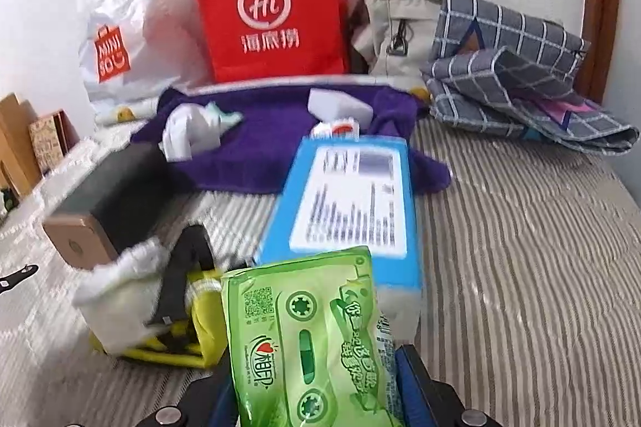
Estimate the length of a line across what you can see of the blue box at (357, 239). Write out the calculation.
Real span ≈ 8.6 cm
Edge pixels: (265, 239), (417, 239)
Span in pixels = 417 - 265 = 152 px
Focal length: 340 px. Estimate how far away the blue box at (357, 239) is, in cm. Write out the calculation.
Depth = focal length · real span / span in pixels = 340 · 8.6 / 152 = 19.2 cm
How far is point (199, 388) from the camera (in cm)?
8.8
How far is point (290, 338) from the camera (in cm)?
10.1
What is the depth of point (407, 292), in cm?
16.5
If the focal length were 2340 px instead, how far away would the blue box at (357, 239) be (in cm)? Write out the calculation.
Depth = focal length · real span / span in pixels = 2340 · 8.6 / 152 = 132.4 cm
